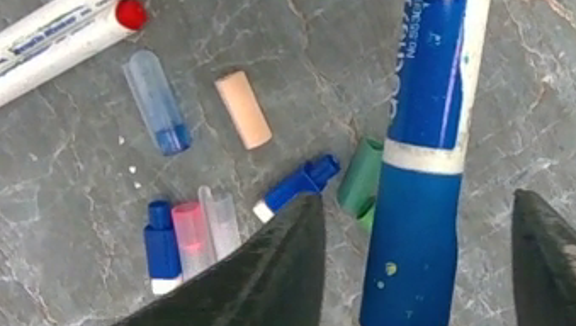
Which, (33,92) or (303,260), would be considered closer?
(303,260)

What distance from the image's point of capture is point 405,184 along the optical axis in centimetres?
12.5

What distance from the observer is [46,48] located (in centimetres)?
31.7

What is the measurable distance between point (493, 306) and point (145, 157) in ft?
0.535

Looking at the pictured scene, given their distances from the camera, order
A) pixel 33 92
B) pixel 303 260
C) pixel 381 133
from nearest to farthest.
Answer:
pixel 303 260
pixel 381 133
pixel 33 92

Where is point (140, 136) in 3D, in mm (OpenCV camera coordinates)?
(-61, -12, 329)

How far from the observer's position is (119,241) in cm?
34.9

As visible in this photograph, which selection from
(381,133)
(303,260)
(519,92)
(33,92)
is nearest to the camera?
(303,260)

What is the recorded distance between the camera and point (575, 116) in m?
0.276

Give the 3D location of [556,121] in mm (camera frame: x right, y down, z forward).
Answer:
(106, -16, 278)

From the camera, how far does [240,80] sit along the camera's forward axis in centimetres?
30.2

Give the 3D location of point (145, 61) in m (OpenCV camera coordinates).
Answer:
(-0.056, -0.041, 0.308)

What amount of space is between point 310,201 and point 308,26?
0.536ft

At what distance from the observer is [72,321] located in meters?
0.371

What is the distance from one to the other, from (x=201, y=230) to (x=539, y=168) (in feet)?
0.475

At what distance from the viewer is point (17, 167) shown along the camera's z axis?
34.9cm

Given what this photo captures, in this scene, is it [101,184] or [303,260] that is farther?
[101,184]

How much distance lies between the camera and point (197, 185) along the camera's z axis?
330 mm

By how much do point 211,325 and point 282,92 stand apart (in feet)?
0.729

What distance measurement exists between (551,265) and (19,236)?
0.306 metres

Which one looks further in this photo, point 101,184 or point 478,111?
point 101,184

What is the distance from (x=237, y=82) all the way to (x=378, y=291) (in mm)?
184

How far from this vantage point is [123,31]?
304 mm
